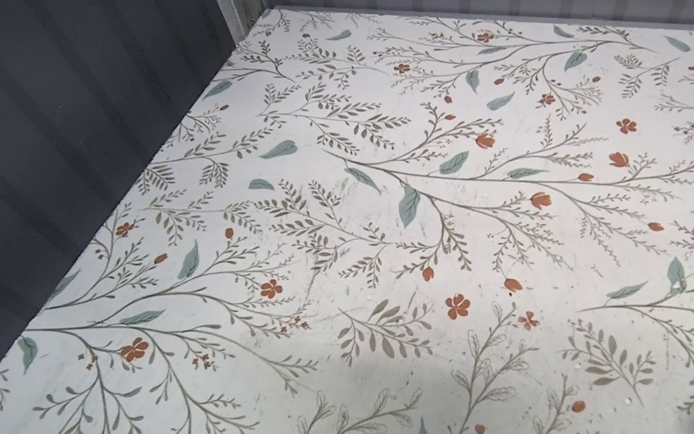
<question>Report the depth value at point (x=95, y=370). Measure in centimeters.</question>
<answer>About 30.0 cm.</answer>
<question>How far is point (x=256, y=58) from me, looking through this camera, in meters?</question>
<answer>About 0.505 m.</answer>
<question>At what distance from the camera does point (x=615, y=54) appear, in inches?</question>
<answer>About 15.6 in.</answer>
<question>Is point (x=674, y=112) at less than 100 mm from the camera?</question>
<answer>No.</answer>
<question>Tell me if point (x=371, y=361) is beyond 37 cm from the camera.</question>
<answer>No.</answer>
